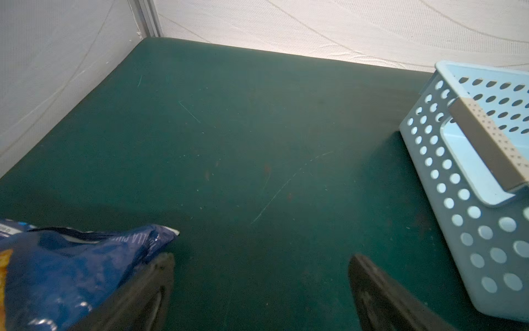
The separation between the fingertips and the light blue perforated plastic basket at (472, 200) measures 7 inches.
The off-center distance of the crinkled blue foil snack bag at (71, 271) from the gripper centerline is 4 inches to the left.
